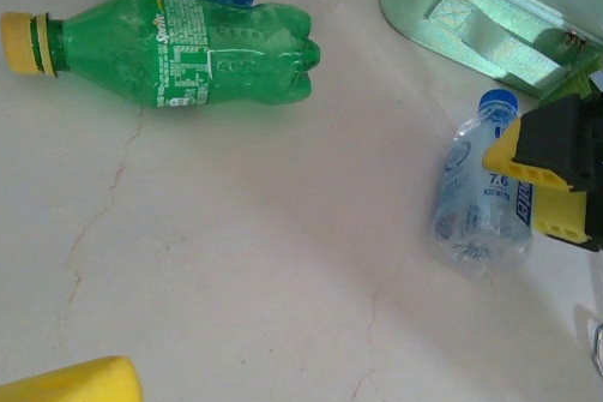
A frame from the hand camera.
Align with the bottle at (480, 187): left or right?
right
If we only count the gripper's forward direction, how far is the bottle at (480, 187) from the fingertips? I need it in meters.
0.221
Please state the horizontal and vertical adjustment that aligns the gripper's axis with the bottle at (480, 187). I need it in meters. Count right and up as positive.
0.073, -0.055
